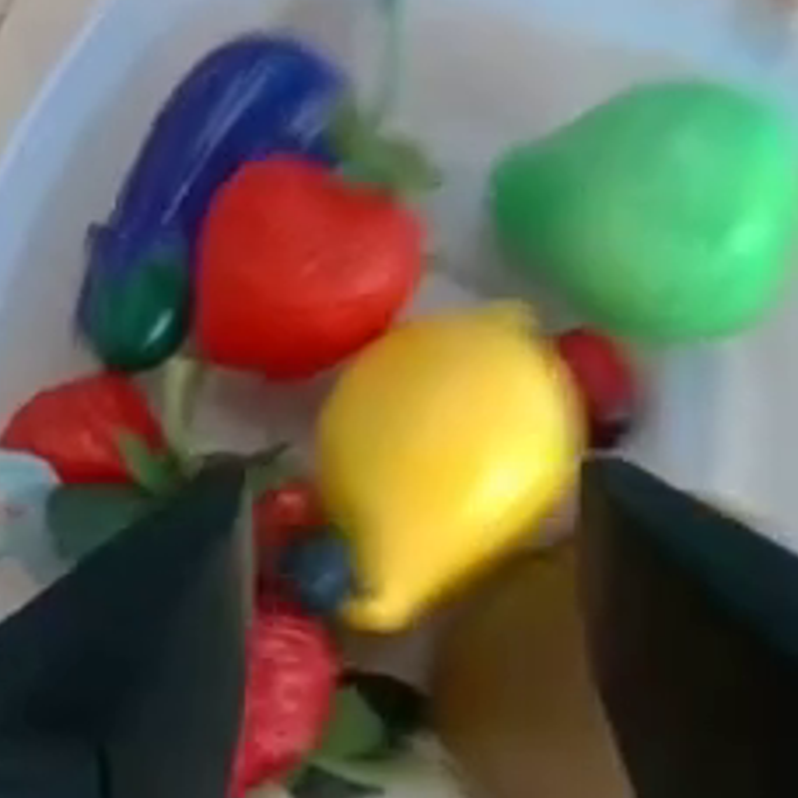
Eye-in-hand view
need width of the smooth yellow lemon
Close to 4.3 cm.
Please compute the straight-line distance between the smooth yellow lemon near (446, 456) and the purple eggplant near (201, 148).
Looks like 7.2 cm.
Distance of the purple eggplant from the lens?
The camera is 20.7 cm from the purple eggplant.
